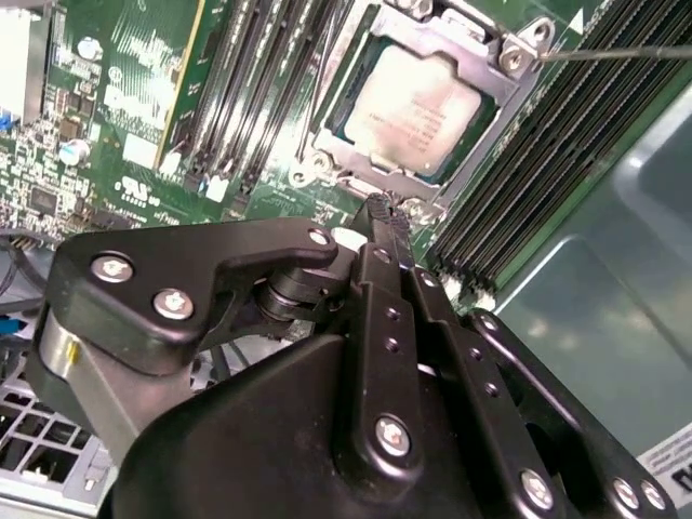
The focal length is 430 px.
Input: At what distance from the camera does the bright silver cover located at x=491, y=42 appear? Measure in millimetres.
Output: 157 mm.
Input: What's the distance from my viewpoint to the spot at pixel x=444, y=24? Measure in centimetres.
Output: 14.9 cm.
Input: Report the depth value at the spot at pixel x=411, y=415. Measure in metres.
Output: 0.068 m.
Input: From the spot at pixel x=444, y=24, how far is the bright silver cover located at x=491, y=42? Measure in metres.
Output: 0.021 m.
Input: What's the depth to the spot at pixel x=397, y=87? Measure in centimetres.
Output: 16.1 cm.
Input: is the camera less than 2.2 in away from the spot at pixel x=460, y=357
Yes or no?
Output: No.
